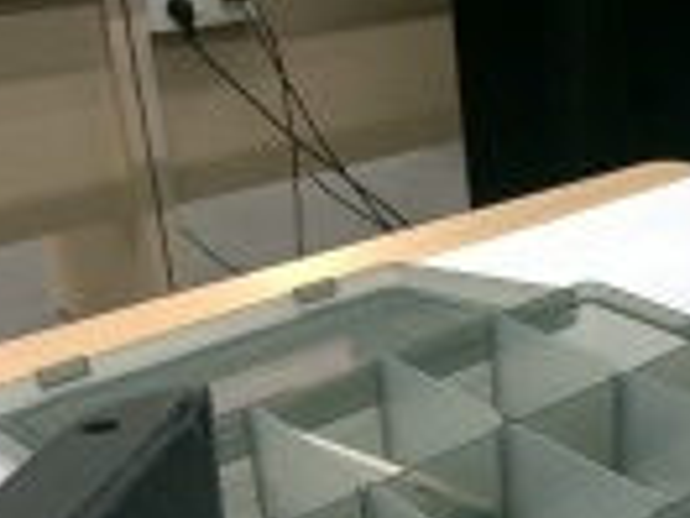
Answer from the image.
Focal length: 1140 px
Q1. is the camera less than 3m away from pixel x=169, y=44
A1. Yep

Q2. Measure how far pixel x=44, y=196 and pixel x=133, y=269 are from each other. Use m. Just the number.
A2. 0.12

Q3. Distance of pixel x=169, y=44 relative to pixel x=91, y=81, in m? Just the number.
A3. 0.09

